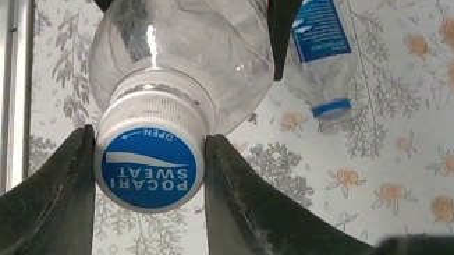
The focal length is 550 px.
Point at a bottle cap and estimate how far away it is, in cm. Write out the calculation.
Position in the image: (151, 133)
Edges: (143, 212), (158, 86)
Size in pixels = sqrt((158 - 143)**2 + (212 - 86)**2) = 127 px
Physical size ~ 3.3 cm
Depth = focal length * physical size / size in pixels = 550 * 3.3 / 127 = 14.3 cm
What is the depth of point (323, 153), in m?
0.448
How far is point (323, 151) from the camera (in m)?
0.448
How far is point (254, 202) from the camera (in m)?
0.095
